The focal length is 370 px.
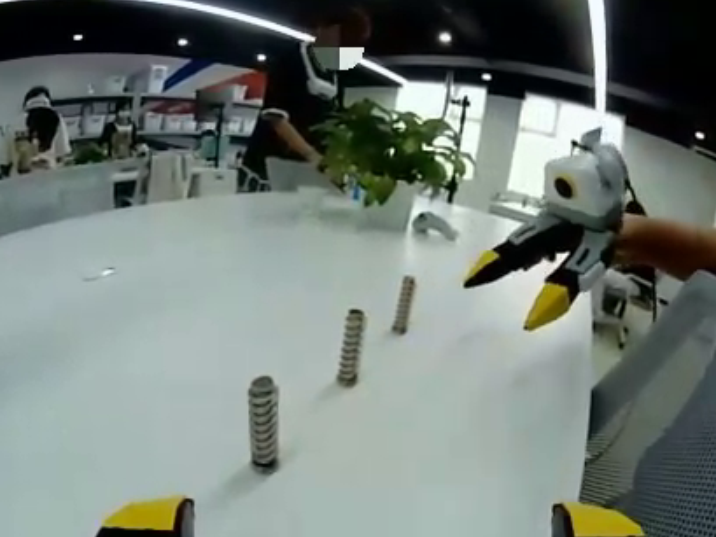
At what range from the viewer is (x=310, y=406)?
0.238 m

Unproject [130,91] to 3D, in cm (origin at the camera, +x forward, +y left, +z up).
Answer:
(358.0, 280.2, 232.2)

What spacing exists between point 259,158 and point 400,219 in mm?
848

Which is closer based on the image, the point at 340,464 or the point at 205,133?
the point at 340,464

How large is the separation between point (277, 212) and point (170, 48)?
4.531 meters

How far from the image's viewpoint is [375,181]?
83.3 cm

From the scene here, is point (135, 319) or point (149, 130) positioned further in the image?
point (149, 130)

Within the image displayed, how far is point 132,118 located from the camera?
145.83 inches

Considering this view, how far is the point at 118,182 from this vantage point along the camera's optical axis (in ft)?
7.876

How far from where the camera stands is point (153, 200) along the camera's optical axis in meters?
2.396

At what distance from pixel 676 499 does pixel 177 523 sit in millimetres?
247

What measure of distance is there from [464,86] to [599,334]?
13.112 feet

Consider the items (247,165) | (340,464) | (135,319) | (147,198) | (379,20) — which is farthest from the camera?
(379,20)

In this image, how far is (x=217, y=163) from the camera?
3684 mm

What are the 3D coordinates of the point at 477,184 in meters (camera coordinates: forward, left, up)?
(5.096, -1.690, 1.264)

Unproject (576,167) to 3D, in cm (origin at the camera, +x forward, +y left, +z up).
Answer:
(29.1, -19.7, 10.2)

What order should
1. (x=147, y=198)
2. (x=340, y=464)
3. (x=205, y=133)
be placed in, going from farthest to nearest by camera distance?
(x=205, y=133), (x=147, y=198), (x=340, y=464)

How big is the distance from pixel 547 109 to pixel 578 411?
5335mm

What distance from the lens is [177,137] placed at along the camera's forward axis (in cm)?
419.7

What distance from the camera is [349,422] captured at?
22.7 centimetres

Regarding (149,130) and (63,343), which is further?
(149,130)

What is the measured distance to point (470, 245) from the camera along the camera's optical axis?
890 millimetres

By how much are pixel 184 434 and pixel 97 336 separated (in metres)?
0.169
